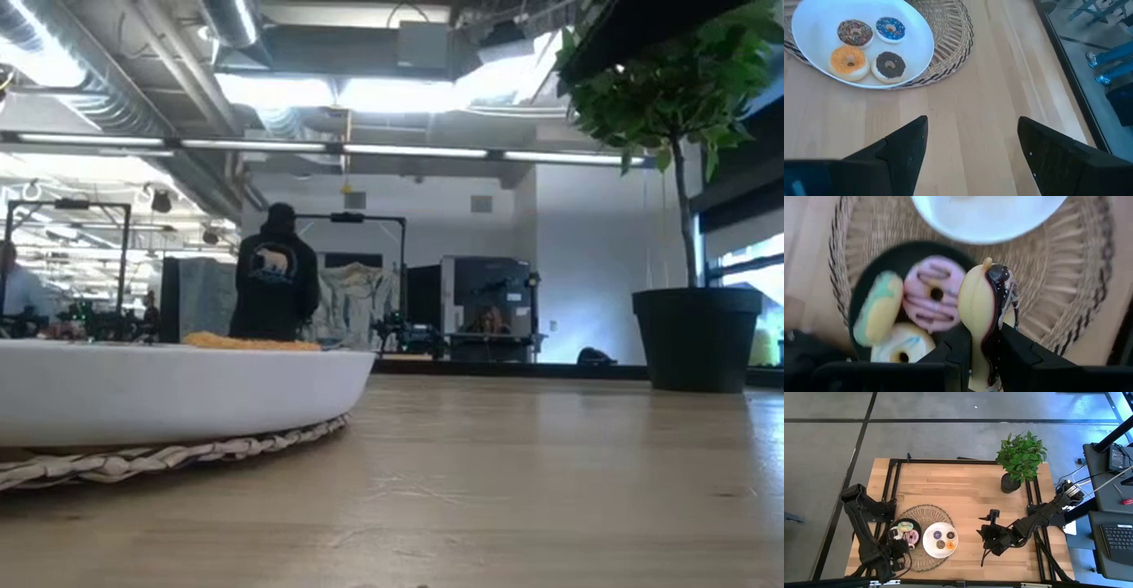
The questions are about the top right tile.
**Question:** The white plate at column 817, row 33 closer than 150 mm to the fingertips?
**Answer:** No

